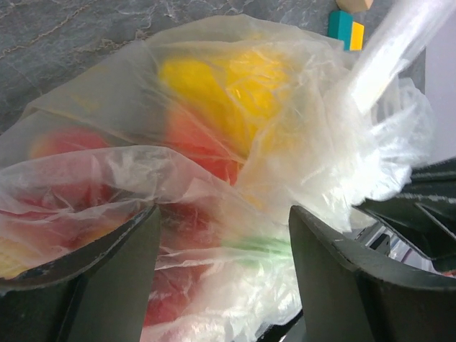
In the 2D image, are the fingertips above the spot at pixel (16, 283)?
Yes.
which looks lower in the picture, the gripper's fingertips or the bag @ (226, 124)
The gripper's fingertips.
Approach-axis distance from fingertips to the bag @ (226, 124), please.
4.8 centimeters forward.
